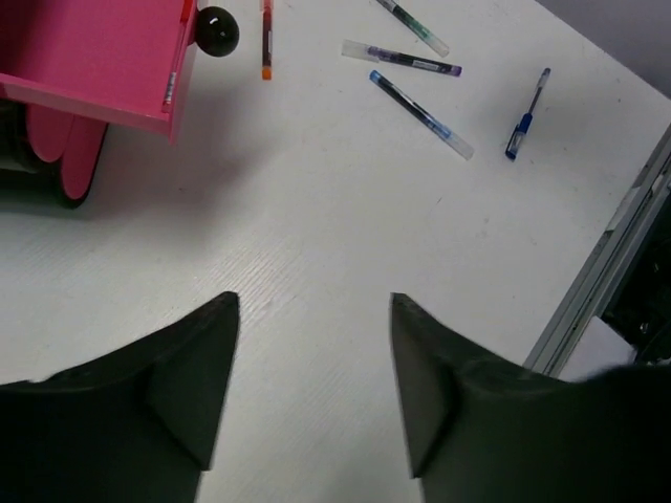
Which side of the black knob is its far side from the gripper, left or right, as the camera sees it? left
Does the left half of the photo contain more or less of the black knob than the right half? more
